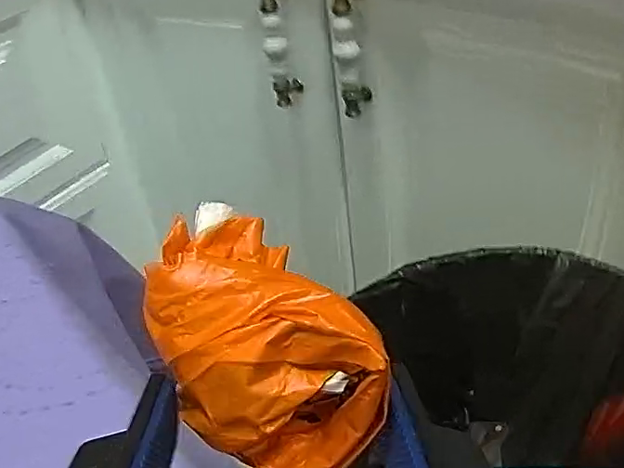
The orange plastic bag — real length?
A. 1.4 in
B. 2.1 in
B
